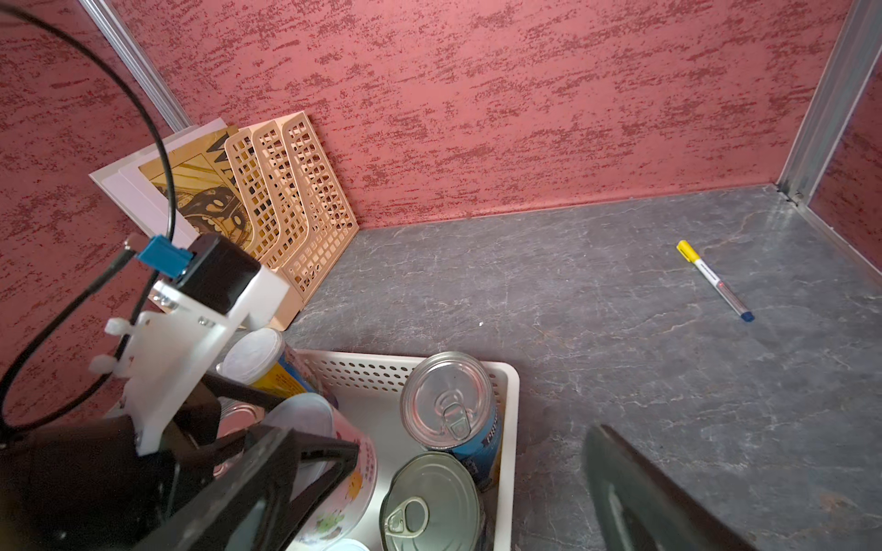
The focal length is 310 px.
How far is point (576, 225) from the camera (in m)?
0.574
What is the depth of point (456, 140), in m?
0.629
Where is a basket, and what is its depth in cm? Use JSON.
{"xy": [365, 379], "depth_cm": 40.5}
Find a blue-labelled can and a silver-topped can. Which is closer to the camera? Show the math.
Blue-labelled can: pixel (448, 402), depth ≈ 27.5 cm
Silver-topped can: pixel (433, 515), depth ≈ 21.9 cm
Compare the depths: 21.9 < 27.5
Closer to the camera: silver-topped can
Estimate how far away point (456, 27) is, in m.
0.510
